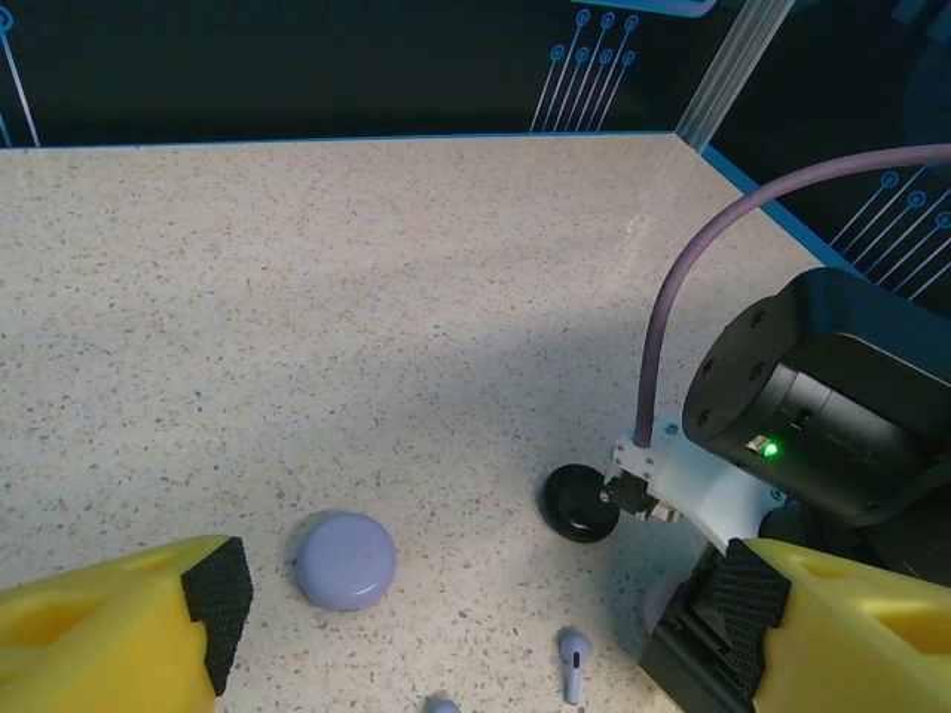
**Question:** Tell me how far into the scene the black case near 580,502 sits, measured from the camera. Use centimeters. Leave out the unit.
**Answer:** 34.6

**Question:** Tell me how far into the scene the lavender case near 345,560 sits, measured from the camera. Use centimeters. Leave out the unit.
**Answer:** 28.7

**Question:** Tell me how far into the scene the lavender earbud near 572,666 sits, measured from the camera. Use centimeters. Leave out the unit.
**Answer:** 29.0

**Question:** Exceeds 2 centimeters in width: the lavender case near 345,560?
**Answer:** Yes.

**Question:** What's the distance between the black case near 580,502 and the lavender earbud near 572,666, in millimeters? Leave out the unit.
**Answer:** 90

